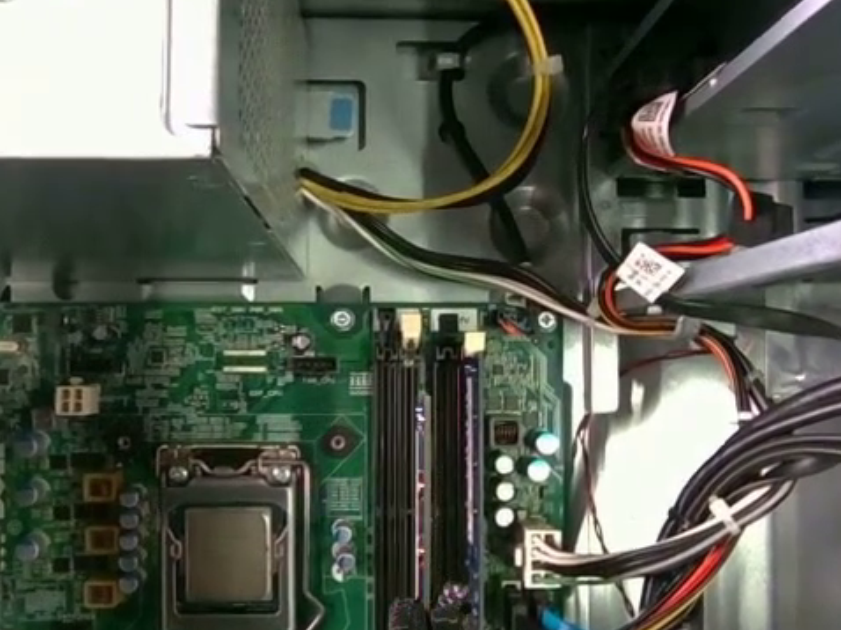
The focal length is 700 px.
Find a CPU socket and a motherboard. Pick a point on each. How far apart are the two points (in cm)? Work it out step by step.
CPU socket: pixel (233, 500), depth ≈ 24.0 cm
Motherboard: pixel (159, 505), depth ≈ 24.3 cm
Offset in the image plane ≈ 2.7 cm
Depth offset = 24.3 - 24.0 = 0.3 cm
Total distance = sqrt(offset in the image plane^2 + depth offset^2) = sqrt(2.7^2 + 0.3^2) = 2.7 cm
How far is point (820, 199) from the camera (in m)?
0.258
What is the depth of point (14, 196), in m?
0.129
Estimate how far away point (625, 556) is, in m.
0.203
